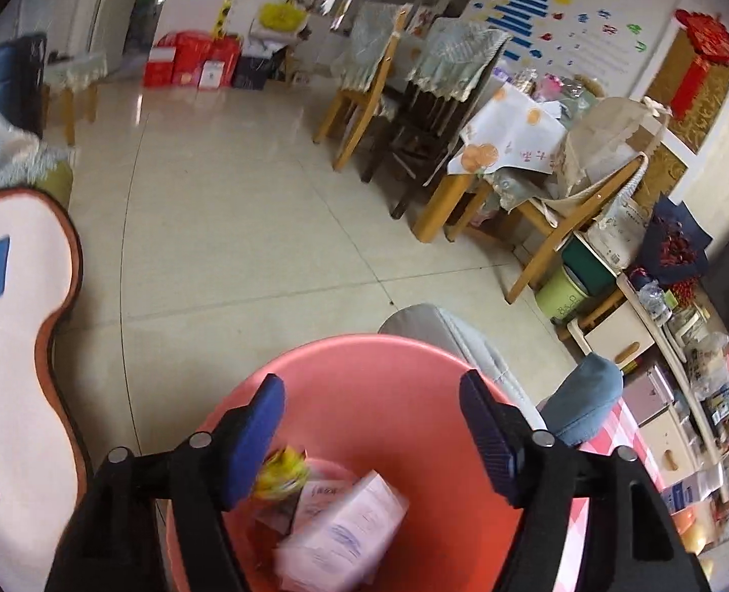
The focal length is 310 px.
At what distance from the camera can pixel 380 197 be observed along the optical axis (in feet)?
4.887

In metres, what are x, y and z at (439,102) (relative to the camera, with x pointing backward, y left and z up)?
(-1.020, -0.288, 0.759)

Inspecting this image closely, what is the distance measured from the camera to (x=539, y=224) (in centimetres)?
111.6

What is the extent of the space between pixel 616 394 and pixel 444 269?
0.974m

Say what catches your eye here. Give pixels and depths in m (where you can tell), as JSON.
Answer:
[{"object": "yellow-green snack bag", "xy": [280, 473]}, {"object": "white carton", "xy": [340, 529]}, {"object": "dining table", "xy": [503, 134], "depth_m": 0.952}, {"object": "pink plastic bin", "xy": [376, 372], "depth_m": 0.204}]

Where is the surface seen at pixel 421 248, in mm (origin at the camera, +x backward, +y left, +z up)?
(-1322, -247, 208)

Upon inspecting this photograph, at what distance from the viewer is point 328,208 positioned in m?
1.255

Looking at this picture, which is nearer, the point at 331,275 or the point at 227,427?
the point at 227,427

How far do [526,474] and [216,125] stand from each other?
195.7 centimetres

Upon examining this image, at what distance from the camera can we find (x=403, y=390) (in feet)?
0.702

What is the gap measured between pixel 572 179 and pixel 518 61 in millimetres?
1267

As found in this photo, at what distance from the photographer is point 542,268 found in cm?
146.1

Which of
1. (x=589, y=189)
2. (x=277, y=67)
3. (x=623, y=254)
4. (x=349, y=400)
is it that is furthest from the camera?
(x=277, y=67)

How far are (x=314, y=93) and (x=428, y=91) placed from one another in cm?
203.8

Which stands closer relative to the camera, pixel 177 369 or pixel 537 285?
pixel 177 369

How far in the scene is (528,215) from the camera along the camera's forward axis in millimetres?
1147

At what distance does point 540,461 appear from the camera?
0.061 metres

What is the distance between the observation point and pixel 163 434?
1.639 ft
